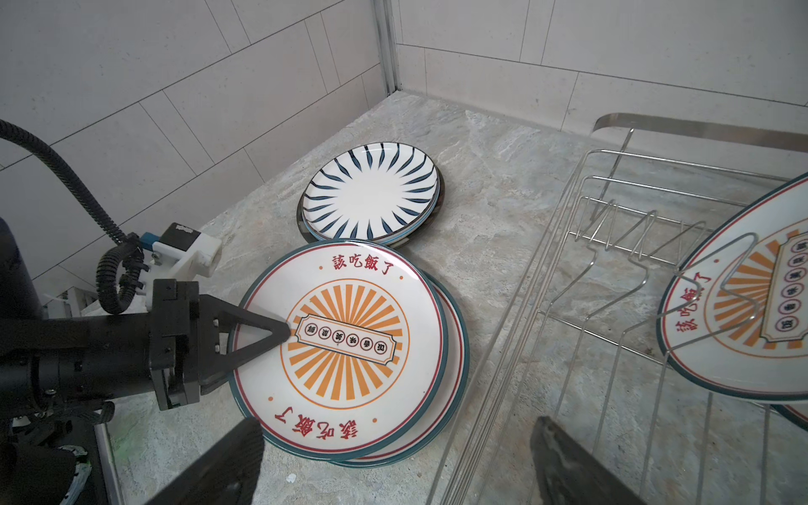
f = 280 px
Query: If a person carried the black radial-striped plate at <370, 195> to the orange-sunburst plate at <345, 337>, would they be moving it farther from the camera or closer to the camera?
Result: closer
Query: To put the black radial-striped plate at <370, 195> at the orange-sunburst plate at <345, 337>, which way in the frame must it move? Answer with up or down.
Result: down
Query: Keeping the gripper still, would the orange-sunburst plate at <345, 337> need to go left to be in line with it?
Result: no
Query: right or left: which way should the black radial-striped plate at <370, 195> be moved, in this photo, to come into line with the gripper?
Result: right
